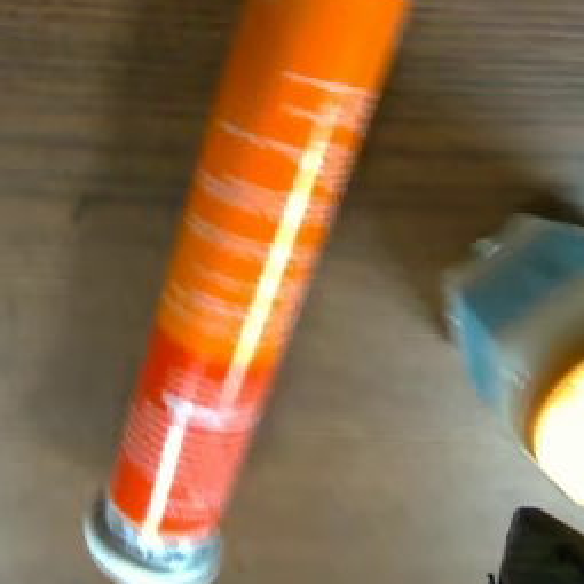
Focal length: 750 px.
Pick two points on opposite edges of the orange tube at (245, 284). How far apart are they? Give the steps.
True size: about 2.6 cm
Opposite edges: (173, 260), (299, 302)
Size in the image = sqrt((299 - 173)^2 + (302 - 260)^2) = 133 px
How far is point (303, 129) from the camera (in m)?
0.13
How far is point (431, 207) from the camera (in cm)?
16.5
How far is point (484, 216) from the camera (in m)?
0.17
